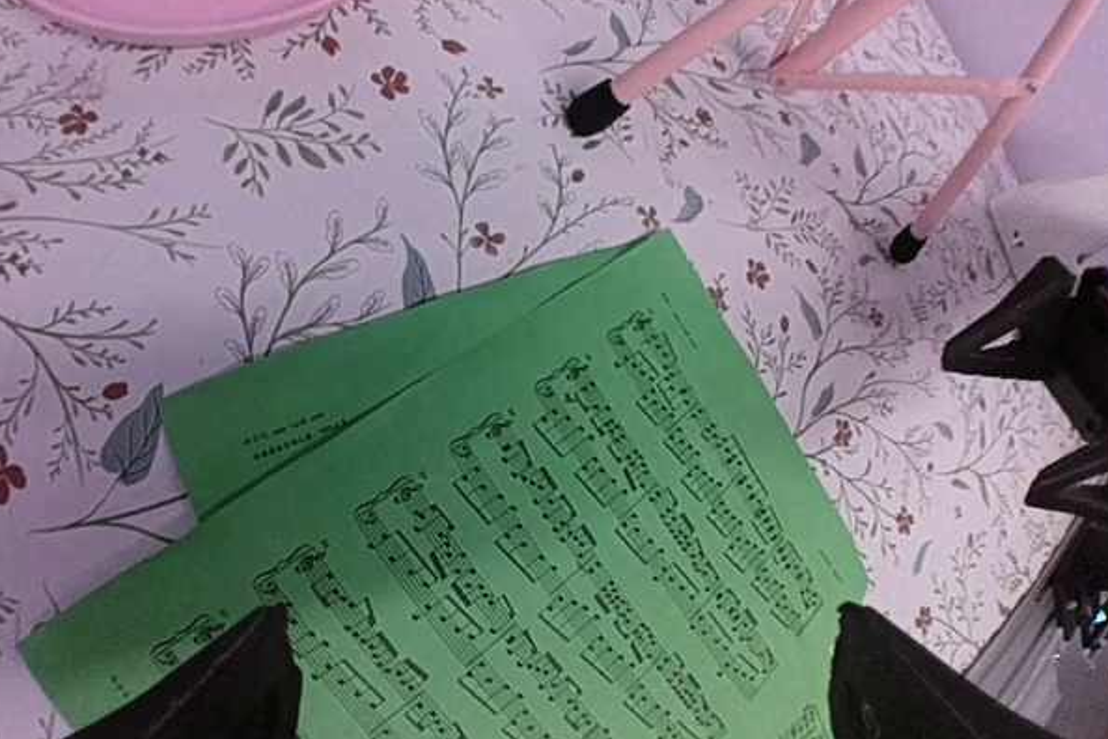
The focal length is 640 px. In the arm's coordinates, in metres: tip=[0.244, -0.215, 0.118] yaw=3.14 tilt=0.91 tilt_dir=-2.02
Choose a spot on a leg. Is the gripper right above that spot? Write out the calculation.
Leg: pixel (594, 112)
Where the gripper would land: (393, 598)
Offset right in the picture ~ 0.069 m
Offset up in the picture ~ 0.199 m
Picture right, in the arm's axes = (cos(yaw), sin(yaw)) = (cos(3.14), sin(3.14)) = (-1.000, 0.002)
Picture up, in the arm's axes = (-sin(yaw), cos(yaw)) = (-0.002, -1.000)
Move = offset right * picture right + offset up * picture up = 0.069 * (-1.000, 0.002) + 0.199 * (-0.002, -1.000) = (-0.069, -0.199) m
Goal = tip + move = (0.244, -0.215) + (-0.069, -0.199) = (0.175, -0.414) m
Length of the move = sqrt((-0.069)**2 + (-0.199)**2) = 0.211 m
Lined up (within 0.02 m)? 0.211 >= 0.02, so no
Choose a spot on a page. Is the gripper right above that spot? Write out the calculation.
Page: pixel (573, 562)
Where the gripper would land: (393, 598)
Offset right in the picture ~ 0.066 m
Offset up in the picture ~ 0.012 m
Picture right, in the arm's axes = (cos(yaw), sin(yaw)) = (cos(3.14), sin(3.14)) = (-1.000, 0.002)
Picture up, in the arm's axes = (-sin(yaw), cos(yaw)) = (-0.002, -1.000)
Move = offset right * picture right + offset up * picture up = 0.066 * (-1.000, 0.002) + 0.012 * (-0.002, -1.000) = (-0.066, -0.012) m
Goal = tip + move = (0.244, -0.215) + (-0.066, -0.012) = (0.178, -0.227) m
Length of the move = sqrt((-0.066)**2 + (-0.012)**2) = 0.067 m
Lined up (within 0.02 m)? 0.067 >= 0.02, so no
